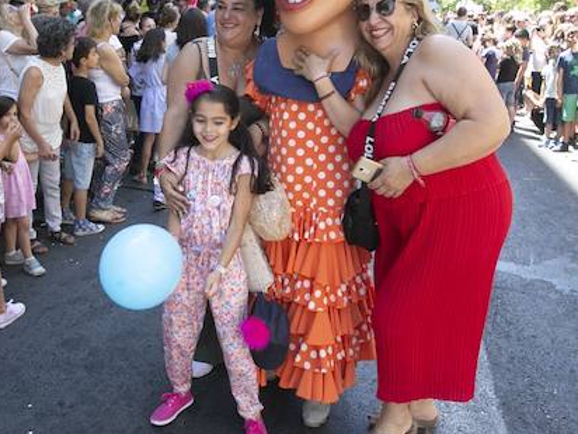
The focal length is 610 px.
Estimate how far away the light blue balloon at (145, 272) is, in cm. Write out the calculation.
Opposite edges: (139, 224), (139, 310)
Actual size ≈ 30.2 cm
Size in pixels = 310 - 224 = 86 px
Depth = focal length × actual size / size in pixels = 610 × 30.2 / 86 = 214.2 cm
